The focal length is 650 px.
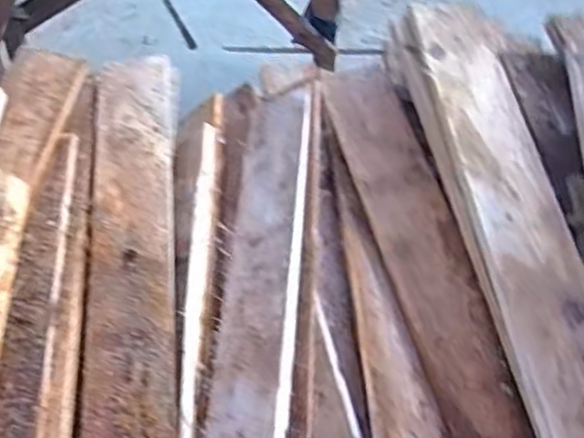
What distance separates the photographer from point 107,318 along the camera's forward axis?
0.54 m

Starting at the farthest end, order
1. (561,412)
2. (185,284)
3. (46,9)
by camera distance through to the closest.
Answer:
1. (46,9)
2. (185,284)
3. (561,412)

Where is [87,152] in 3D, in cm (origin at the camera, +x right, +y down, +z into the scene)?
(-20.6, -6.5, 64.0)

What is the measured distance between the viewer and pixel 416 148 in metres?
0.66

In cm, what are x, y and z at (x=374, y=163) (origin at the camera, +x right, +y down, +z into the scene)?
(7.9, -5.3, 65.6)

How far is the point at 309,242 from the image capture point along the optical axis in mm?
587

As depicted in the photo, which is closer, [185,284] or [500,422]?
[500,422]

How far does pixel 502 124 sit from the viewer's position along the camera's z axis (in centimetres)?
61.5

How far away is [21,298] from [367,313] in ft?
0.96

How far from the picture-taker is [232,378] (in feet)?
1.73

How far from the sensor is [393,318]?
21.84 inches

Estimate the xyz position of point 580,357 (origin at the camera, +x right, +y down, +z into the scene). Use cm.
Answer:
(20.8, 10.2, 48.5)

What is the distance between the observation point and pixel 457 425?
0.50 m

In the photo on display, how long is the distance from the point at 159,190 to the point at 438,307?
0.898 ft

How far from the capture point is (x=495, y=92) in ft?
2.08

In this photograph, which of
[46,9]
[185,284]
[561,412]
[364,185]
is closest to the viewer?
[561,412]

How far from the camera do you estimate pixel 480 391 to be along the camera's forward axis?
503mm

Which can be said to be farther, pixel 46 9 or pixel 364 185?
pixel 46 9

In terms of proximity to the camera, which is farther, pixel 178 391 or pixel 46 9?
pixel 46 9

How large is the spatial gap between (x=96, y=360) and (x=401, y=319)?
0.842ft

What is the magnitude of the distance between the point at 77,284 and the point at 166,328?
0.09m

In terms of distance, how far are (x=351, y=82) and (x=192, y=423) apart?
15.61 inches

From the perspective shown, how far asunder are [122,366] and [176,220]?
0.16 m
